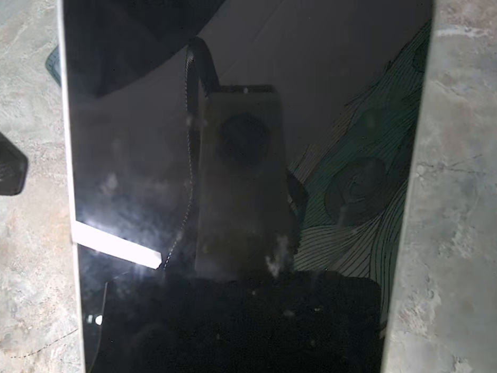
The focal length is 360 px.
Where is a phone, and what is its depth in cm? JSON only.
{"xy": [246, 52], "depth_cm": 7.0}
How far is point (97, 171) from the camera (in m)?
0.07
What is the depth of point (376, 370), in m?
0.09
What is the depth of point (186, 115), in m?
0.07
